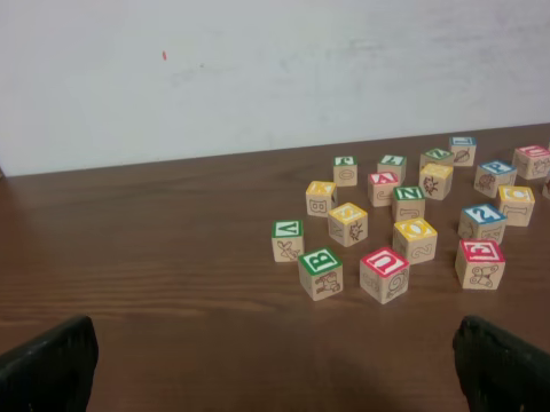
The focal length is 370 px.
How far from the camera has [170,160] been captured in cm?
63.8

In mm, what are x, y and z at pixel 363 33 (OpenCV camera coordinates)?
(126, -246, 529)

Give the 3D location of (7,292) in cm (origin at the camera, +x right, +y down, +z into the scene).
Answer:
(-28.0, 9.1, 38.4)

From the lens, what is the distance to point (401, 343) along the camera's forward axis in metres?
0.277

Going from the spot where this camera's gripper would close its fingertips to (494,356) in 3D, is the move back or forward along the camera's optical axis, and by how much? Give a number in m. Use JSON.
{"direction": "back", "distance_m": 0.019}

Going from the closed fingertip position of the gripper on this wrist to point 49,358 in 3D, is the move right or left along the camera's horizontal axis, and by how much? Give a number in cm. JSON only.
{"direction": "left", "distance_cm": 4.6}

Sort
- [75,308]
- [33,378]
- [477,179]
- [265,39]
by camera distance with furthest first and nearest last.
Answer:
[265,39] → [477,179] → [75,308] → [33,378]

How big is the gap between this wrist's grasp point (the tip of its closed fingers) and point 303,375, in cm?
19.2

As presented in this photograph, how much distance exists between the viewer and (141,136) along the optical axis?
62.3 centimetres

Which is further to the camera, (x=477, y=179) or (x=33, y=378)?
(x=477, y=179)

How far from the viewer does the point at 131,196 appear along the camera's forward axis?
0.539 meters

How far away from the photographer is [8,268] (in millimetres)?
420

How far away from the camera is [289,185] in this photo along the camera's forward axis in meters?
0.508

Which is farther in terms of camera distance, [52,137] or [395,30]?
[52,137]

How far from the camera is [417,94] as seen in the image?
570 millimetres

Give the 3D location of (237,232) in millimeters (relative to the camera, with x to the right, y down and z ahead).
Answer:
(-43, 31, 428)

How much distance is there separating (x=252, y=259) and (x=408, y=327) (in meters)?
0.163

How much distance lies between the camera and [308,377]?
0.864ft

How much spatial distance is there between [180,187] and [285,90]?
218mm

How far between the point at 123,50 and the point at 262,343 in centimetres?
48.0

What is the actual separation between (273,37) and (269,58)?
3.0cm

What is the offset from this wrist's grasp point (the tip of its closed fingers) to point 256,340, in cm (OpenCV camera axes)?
(-1.3, 7.3, 20.1)

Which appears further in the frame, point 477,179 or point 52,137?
point 52,137

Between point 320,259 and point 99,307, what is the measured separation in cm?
21.3

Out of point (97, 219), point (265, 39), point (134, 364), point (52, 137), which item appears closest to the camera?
point (134, 364)

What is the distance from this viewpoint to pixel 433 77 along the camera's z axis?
0.556m

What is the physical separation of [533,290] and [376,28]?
0.394m
